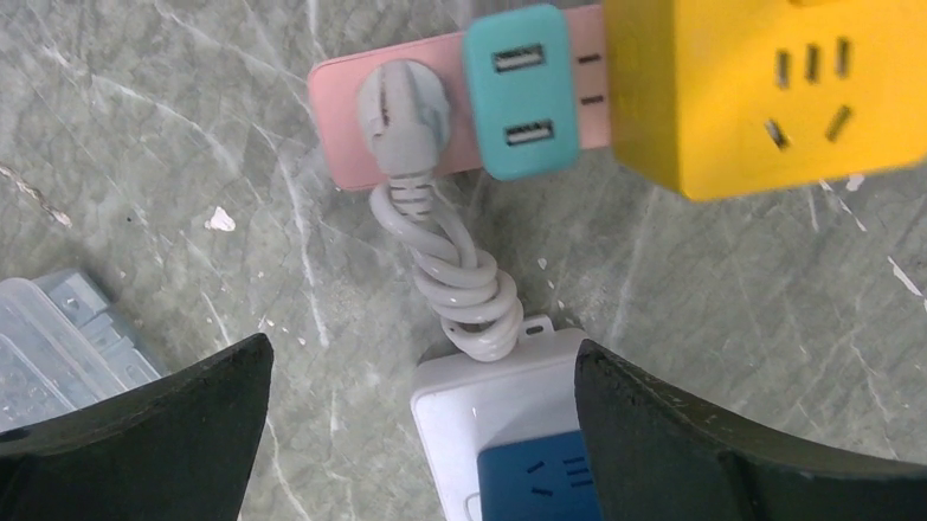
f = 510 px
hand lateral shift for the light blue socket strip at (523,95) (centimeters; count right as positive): 2.6
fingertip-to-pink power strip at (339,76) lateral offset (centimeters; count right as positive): -2.9
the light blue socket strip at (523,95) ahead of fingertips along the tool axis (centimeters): 4.0
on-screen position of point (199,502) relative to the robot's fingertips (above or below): below
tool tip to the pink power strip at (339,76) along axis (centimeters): 7.6
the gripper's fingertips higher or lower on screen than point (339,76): lower
